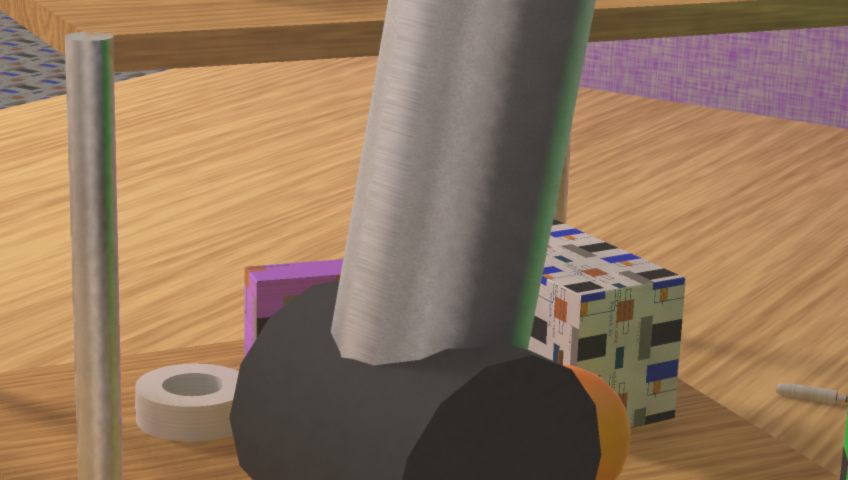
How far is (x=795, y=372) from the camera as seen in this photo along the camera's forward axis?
1.034 meters

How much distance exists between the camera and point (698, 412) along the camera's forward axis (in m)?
0.935

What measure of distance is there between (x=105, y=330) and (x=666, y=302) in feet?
1.166

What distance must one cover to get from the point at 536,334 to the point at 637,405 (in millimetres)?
65

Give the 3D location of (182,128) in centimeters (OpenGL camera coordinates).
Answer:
(-21.7, 10.0, -156.6)

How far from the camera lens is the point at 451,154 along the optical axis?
0.467 m

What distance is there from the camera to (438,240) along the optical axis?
47.1cm

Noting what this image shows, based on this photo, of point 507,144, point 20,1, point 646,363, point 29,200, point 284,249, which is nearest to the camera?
point 507,144

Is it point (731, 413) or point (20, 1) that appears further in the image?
point (731, 413)

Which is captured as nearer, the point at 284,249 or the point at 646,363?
the point at 646,363

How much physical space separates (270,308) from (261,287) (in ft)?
0.043

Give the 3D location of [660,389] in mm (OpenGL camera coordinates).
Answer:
(124, -78, -914)

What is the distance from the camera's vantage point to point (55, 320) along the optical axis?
1.079 m

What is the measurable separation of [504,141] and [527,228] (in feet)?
0.087

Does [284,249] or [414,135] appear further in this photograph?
[284,249]

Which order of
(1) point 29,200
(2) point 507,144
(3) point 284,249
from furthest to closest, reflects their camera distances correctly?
(1) point 29,200 > (3) point 284,249 > (2) point 507,144

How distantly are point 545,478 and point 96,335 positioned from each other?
8.49 inches

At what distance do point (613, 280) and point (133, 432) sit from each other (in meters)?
0.257

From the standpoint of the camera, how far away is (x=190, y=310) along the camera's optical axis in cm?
110.5

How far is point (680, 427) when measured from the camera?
0.915 meters

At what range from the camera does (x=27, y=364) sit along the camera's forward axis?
1008 millimetres

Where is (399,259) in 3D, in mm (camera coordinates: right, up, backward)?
(-7, -5, -476)

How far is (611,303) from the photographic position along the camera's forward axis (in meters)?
0.880
